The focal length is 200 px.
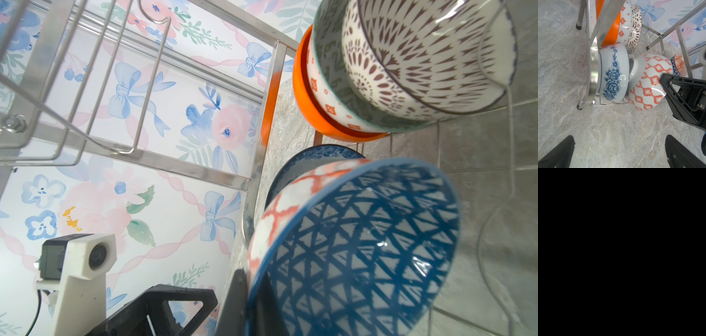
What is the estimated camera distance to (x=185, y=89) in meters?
0.584

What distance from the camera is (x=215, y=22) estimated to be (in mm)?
426

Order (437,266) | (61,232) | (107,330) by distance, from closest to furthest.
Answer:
(437,266) → (107,330) → (61,232)

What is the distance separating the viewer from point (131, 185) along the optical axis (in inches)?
19.91

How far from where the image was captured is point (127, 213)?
1.636ft

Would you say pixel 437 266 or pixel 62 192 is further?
pixel 62 192

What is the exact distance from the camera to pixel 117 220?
486mm

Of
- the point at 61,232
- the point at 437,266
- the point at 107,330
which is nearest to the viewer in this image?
the point at 437,266

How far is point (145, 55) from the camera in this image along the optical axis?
53.0 centimetres

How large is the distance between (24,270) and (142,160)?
0.548 metres

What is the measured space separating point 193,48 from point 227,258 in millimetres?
585

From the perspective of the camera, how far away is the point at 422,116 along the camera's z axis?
132 millimetres

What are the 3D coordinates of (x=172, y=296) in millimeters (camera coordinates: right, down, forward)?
(-102, 126, 205)

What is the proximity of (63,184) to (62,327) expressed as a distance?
0.443 m

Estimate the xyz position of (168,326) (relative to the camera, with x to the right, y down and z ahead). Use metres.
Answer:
(-0.107, 0.158, 0.205)

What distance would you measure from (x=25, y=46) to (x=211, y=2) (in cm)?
56.8

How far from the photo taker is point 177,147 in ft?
1.868

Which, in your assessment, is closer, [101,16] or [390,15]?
[390,15]

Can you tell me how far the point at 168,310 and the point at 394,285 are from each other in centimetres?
21.8

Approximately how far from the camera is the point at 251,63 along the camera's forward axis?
53.4 centimetres

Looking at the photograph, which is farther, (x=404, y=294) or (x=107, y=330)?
(x=107, y=330)

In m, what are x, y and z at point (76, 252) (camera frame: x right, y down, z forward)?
(-0.160, 0.066, 0.152)

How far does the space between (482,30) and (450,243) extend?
0.140m
